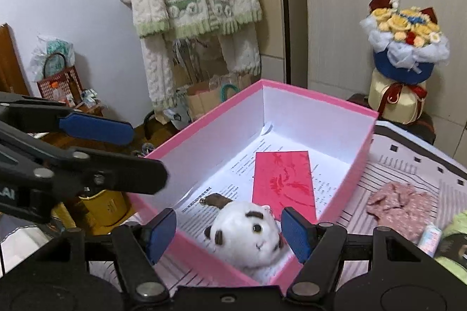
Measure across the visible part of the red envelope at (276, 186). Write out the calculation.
True span ≈ 9.1 cm
Edge pixels: (252, 186), (312, 186)
Span in the image = 312 - 252 = 60 px
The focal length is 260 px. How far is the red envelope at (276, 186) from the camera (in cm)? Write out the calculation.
Distance = focal length · true span / span in the image = 260 · 9.1 / 60 = 39.4 cm
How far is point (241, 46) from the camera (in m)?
1.21
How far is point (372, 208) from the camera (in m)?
0.32
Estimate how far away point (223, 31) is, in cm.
105.3
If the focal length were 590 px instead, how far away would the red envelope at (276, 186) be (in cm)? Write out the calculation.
Distance = focal length · true span / span in the image = 590 · 9.1 / 60 = 89.5 cm
